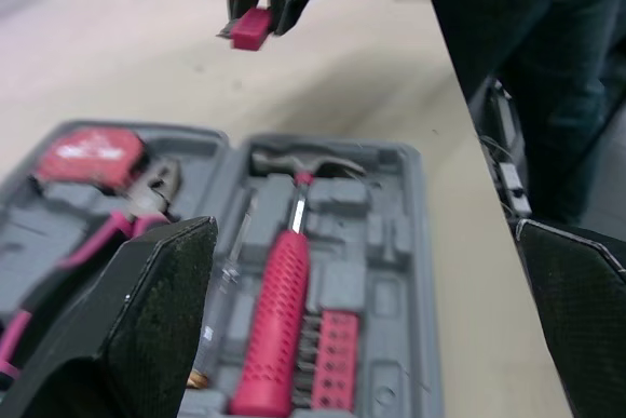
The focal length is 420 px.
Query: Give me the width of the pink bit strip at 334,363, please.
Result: Around 0.017 m
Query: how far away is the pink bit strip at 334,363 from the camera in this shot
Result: Around 0.177 m
